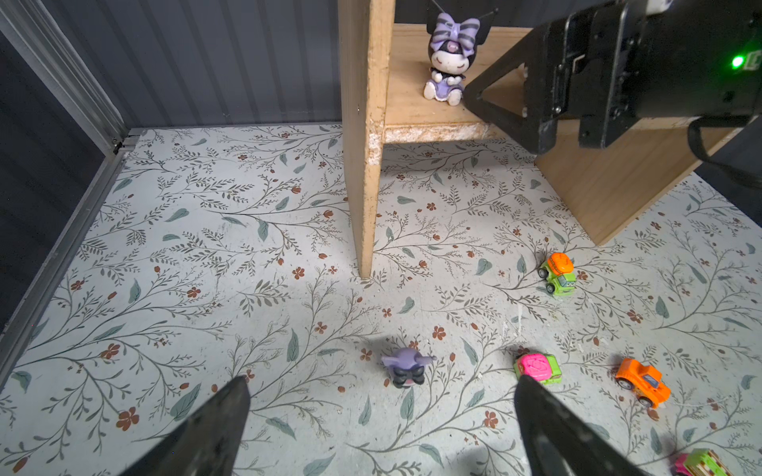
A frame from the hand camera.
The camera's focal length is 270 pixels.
Q1. Now find how far the lilac figurine located at (453, 37) is from the orange car located at (639, 377).
A: 132.6 centimeters
B: 71.2 centimeters
C: 38.2 centimeters
D: 20.5 centimeters
A1. C: 38.2 centimeters

Q2. Width across the orange car located at (639, 377), please.
A: 3.3 centimeters
B: 6.4 centimeters
A2. A: 3.3 centimeters

Q3. please estimate depth for the lilac figurine located at (453, 37)
A: 19.1 centimeters
B: 8.7 centimeters
C: 4.0 centimeters
A3. A: 19.1 centimeters

